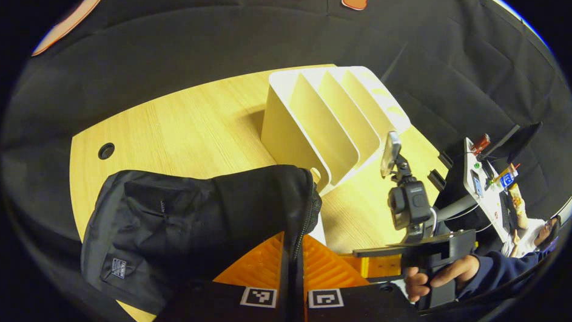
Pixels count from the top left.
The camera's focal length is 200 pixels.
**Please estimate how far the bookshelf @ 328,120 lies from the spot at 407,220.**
Approximately 0.271 m.

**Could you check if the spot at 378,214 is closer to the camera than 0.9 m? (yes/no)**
Yes.

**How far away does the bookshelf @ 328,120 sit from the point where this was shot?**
Its depth is about 0.385 m.

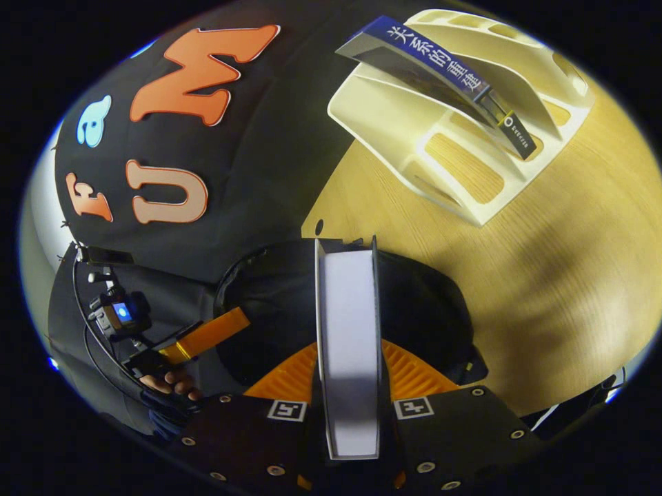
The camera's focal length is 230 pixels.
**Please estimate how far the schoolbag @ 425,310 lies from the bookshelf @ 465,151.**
Approximately 0.258 m.

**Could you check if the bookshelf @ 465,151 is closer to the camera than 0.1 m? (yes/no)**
No.

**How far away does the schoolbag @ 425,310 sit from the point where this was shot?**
Its depth is about 0.236 m.

